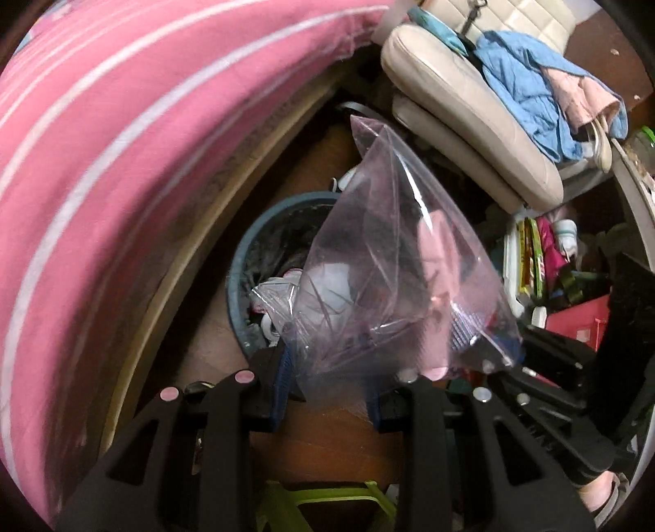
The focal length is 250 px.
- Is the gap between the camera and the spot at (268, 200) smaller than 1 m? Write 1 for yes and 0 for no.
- 1
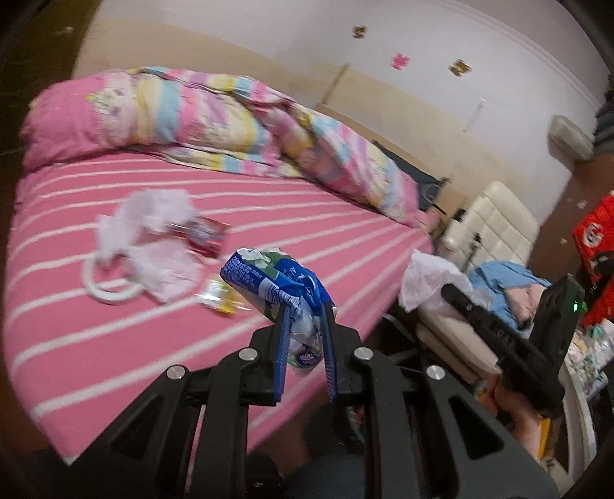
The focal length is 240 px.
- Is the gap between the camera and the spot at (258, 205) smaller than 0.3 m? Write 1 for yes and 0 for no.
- 0
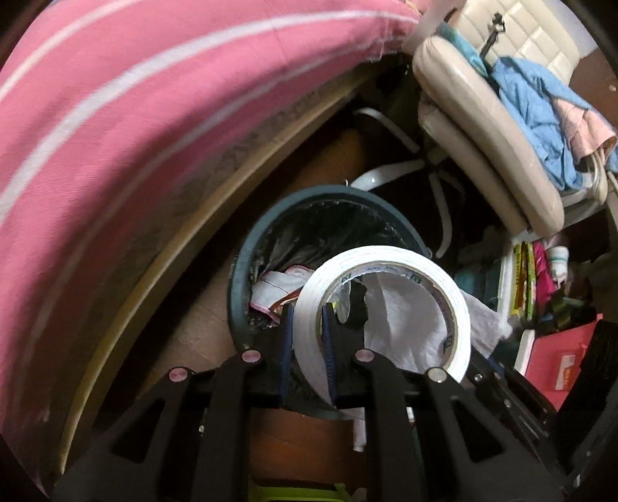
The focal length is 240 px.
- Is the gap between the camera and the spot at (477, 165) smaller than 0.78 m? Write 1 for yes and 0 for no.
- 1
